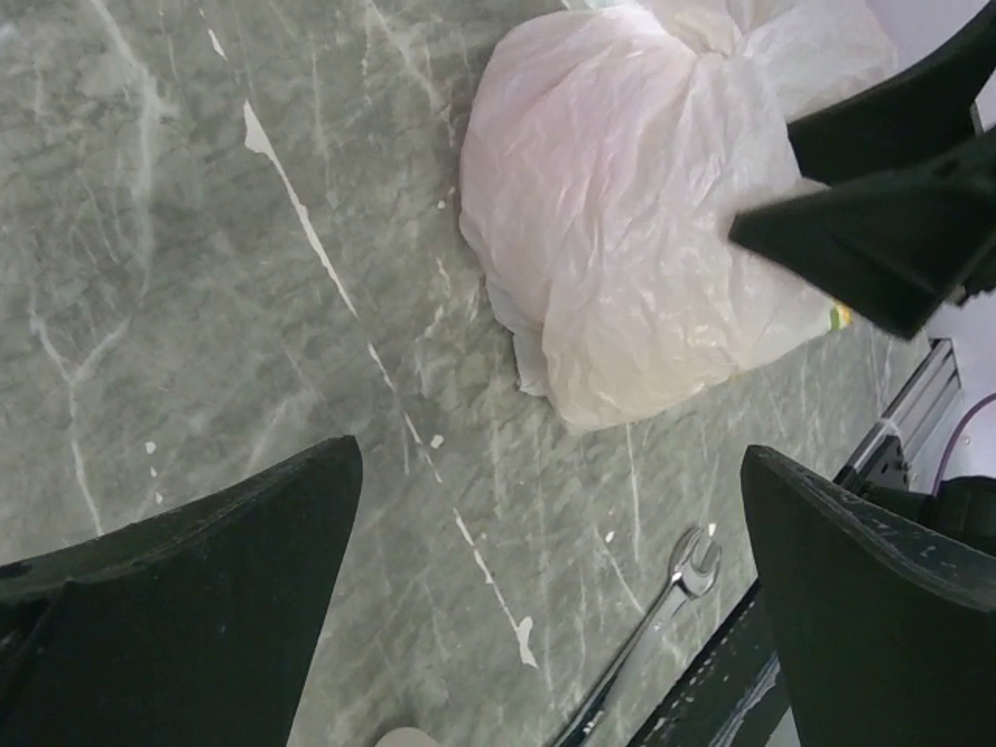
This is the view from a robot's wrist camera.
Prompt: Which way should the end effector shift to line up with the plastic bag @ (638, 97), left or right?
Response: right

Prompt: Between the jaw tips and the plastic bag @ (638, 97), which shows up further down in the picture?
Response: the jaw tips

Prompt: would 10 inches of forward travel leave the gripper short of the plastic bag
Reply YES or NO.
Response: NO

